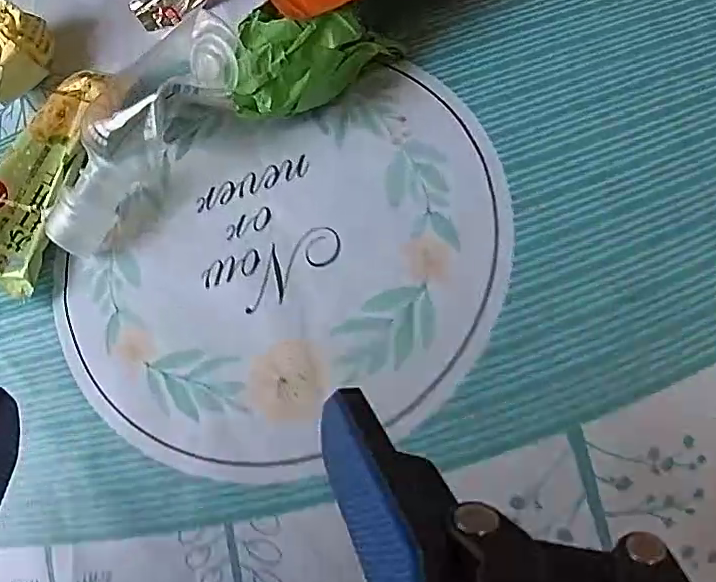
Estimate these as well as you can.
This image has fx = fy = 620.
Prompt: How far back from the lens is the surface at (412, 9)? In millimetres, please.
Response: Close to 282 millimetres.

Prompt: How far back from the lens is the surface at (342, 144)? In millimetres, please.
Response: Close to 261 millimetres.

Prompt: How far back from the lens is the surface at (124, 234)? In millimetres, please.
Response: Close to 264 millimetres.

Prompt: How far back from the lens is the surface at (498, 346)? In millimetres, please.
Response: Close to 220 millimetres.

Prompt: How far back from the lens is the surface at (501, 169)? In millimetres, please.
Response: Close to 244 millimetres.

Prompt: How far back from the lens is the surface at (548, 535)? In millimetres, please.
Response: Close to 194 millimetres.

